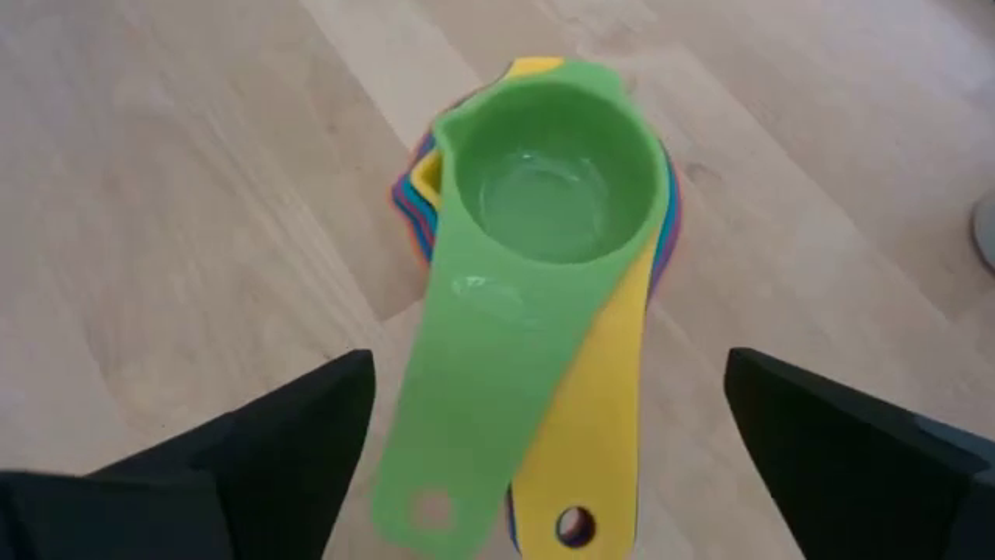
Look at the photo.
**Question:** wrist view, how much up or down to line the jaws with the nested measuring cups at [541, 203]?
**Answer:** up by 2.5 centimeters

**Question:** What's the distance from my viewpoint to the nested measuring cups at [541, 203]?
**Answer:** 14.8 centimeters

